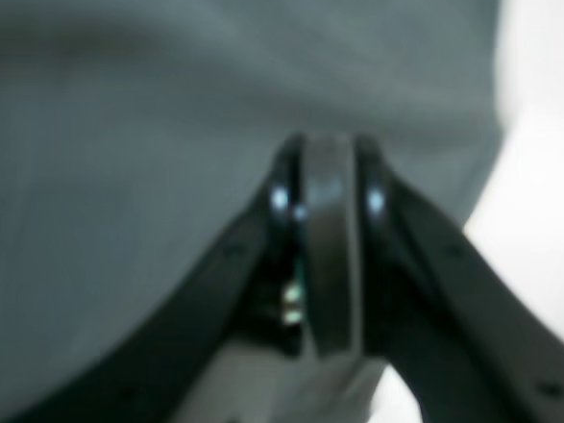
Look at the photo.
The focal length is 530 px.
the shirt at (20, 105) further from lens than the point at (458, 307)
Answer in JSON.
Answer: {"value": true}
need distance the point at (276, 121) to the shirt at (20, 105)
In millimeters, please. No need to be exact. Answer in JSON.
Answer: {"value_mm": 73}
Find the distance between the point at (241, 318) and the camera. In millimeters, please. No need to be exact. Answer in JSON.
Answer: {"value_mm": 74}
